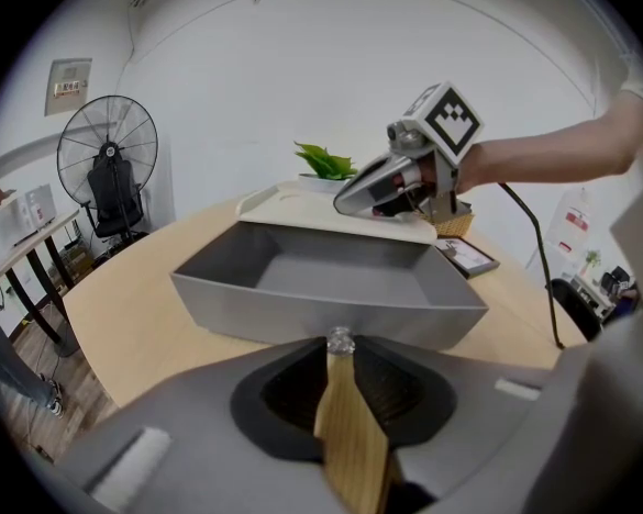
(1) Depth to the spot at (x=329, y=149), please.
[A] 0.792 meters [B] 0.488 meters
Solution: A
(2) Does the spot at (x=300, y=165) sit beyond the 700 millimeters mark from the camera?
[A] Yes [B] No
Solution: A
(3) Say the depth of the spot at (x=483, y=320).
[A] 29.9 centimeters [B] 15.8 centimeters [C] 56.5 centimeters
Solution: B
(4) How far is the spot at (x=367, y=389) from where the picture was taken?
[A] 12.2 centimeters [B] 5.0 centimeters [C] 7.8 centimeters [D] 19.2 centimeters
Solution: C
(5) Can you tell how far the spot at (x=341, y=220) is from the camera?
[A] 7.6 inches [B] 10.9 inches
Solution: A
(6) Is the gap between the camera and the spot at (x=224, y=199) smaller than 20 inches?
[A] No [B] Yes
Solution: A
